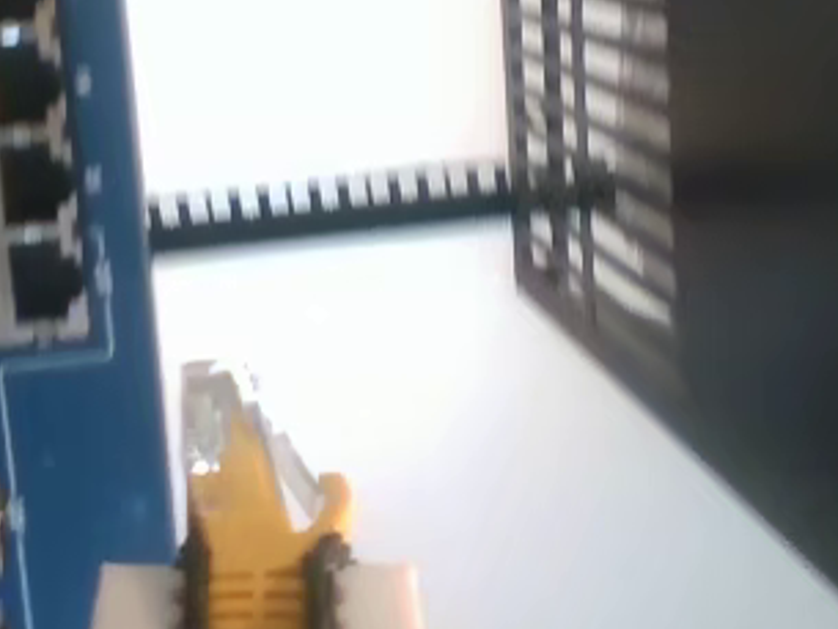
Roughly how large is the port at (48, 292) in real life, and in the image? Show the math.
Real span ≈ 1.1 cm
Opposite edges: (48, 243), (48, 319)
Span in the image = 319 − 243 = 76 px
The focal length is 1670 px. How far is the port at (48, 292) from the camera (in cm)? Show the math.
Distance from the camera = focal length × real span ÷ span in the image = 1670 × 1.1 ÷ 76 = 24.2 cm
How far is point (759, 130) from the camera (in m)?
0.414
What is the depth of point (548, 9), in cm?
61.2
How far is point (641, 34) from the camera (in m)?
0.502
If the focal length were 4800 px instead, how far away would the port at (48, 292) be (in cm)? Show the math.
Distance from the camera = focal length × real span ÷ span in the image = 4800 × 1.1 ÷ 76 = 69.5 cm
